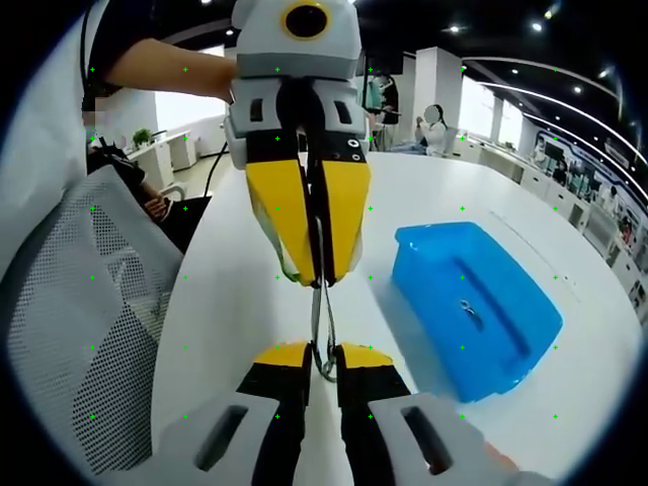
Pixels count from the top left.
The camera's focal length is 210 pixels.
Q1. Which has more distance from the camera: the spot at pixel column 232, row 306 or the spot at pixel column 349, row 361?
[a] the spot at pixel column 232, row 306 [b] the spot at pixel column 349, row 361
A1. a

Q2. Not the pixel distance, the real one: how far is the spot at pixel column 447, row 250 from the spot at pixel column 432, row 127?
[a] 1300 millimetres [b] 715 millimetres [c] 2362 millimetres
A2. c

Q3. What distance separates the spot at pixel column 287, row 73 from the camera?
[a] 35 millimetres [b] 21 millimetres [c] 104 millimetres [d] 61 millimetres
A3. c

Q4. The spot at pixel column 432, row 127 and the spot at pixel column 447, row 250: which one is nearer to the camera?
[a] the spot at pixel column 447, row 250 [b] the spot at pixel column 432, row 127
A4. a

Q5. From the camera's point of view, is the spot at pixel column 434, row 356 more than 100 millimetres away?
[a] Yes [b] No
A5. a

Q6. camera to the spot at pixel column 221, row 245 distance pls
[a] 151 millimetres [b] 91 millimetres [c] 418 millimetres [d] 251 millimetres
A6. d

